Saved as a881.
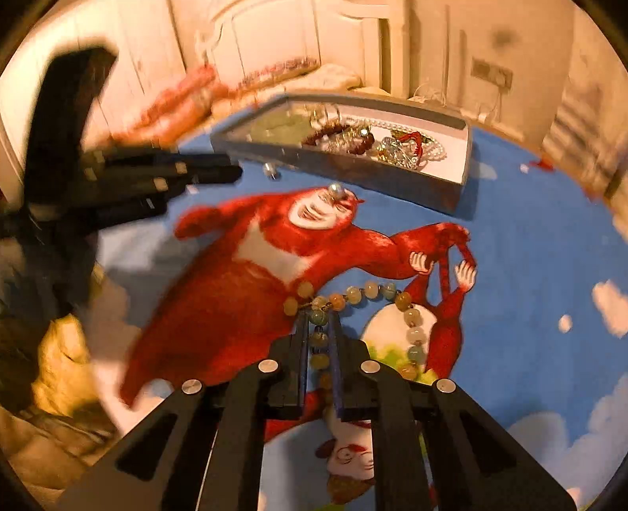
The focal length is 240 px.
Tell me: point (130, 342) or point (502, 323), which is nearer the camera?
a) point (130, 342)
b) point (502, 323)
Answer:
b
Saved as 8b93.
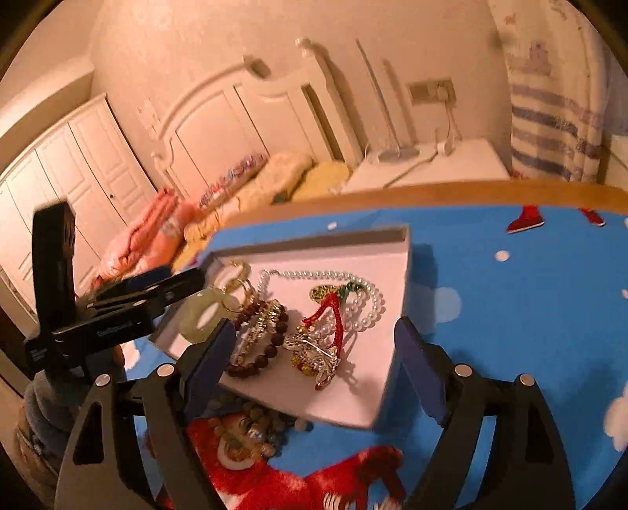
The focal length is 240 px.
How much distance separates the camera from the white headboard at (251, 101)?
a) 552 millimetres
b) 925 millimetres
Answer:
b
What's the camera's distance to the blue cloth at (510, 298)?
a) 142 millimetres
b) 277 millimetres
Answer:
a
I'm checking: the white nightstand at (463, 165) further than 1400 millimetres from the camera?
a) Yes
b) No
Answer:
b
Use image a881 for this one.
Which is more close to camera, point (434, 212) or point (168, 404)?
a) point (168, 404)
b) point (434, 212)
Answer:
a
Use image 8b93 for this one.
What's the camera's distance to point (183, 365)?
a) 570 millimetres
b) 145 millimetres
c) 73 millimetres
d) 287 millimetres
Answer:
c
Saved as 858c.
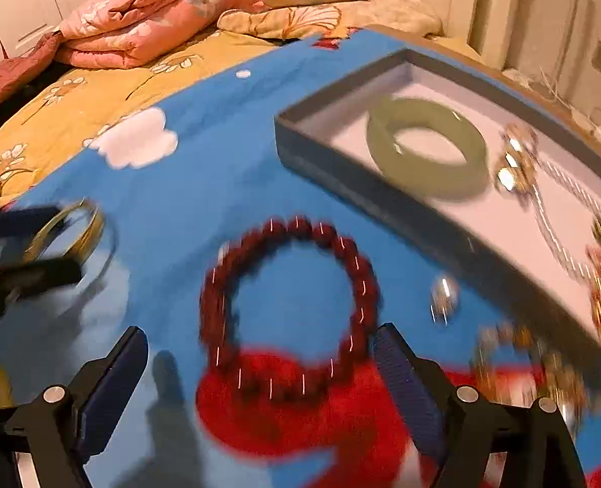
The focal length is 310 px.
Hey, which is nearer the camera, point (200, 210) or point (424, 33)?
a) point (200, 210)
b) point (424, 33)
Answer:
a
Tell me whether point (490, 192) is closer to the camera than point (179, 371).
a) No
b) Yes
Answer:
a
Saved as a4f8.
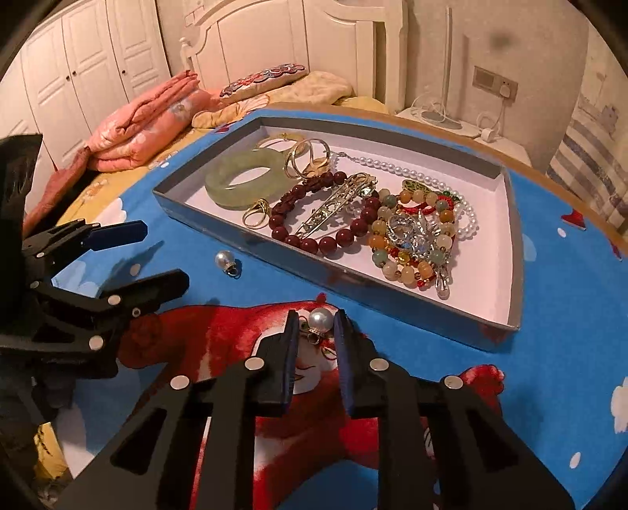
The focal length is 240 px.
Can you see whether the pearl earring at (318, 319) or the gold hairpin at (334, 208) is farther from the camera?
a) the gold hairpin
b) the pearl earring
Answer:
a
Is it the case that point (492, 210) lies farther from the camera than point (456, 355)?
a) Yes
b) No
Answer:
a
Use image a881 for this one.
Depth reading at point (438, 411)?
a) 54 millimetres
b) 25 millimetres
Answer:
a
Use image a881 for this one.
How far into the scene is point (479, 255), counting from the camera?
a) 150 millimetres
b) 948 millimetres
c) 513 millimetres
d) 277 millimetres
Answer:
a
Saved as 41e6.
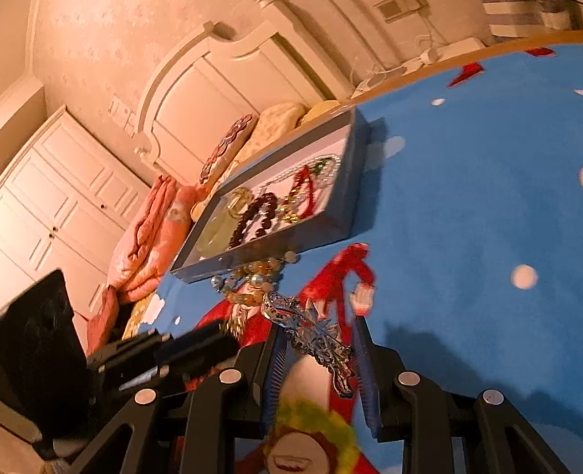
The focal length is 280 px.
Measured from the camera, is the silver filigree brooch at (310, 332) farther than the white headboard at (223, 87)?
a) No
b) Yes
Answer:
a
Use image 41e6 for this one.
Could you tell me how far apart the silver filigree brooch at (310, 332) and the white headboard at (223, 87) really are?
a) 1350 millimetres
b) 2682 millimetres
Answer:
a
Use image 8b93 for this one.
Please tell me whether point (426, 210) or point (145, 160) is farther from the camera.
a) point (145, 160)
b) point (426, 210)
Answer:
a
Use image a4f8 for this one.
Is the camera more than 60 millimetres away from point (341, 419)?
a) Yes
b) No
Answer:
a
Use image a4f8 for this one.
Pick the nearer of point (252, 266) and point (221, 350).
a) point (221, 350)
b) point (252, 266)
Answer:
a
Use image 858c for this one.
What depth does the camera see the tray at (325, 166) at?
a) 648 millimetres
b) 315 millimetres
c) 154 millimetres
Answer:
c
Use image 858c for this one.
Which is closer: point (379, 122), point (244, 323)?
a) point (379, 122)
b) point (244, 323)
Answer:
b
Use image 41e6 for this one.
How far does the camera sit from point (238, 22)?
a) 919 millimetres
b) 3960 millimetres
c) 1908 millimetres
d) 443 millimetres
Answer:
a
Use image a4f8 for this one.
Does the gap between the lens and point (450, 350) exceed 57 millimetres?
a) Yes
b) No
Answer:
a
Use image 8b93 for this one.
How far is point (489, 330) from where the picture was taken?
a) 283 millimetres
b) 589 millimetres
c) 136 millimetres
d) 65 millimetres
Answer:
c
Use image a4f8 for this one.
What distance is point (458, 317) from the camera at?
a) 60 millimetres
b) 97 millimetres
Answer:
b
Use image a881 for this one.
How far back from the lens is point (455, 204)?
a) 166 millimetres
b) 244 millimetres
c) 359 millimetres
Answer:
a
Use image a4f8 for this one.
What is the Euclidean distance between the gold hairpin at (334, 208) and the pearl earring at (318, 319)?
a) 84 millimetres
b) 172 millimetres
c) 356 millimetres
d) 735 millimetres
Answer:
a
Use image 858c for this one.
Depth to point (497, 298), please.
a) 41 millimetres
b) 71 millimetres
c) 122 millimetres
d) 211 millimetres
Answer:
c
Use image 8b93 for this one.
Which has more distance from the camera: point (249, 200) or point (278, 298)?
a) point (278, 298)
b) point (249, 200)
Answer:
b
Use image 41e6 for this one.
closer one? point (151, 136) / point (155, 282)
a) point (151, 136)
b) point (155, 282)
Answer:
b
